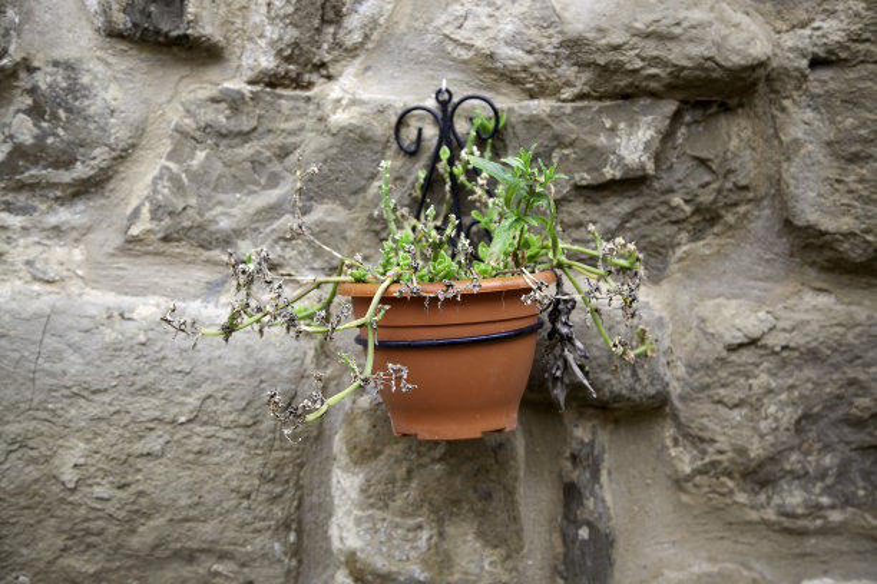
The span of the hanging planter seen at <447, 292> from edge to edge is 35 cm.
